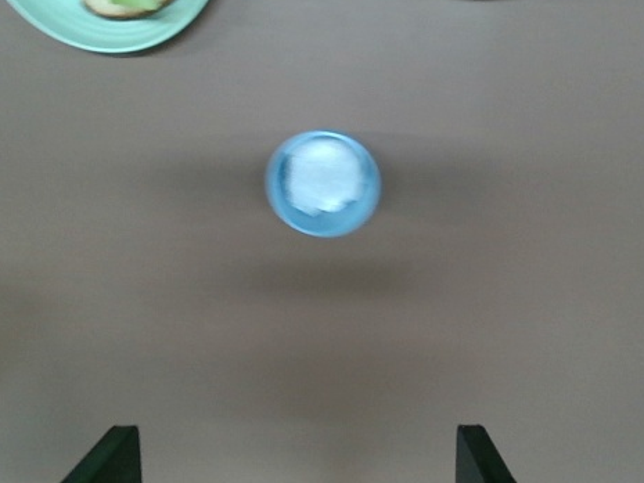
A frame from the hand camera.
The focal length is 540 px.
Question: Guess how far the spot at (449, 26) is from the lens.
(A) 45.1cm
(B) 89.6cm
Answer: A

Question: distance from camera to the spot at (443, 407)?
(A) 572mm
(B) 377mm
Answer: A

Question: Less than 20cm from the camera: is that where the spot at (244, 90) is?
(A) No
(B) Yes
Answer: A

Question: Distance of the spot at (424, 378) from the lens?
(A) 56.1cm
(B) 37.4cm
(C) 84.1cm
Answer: A

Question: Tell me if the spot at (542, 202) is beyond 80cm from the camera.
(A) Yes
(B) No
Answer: B

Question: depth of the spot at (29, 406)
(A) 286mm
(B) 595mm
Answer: B

